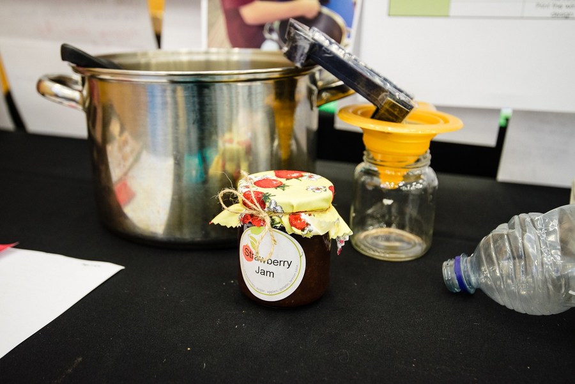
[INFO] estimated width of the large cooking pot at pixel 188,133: 11.0 inches.
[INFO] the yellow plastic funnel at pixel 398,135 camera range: 28.2 inches.
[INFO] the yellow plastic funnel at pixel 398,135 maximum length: 5.1 inches.
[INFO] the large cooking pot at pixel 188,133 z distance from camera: 28.6 inches.
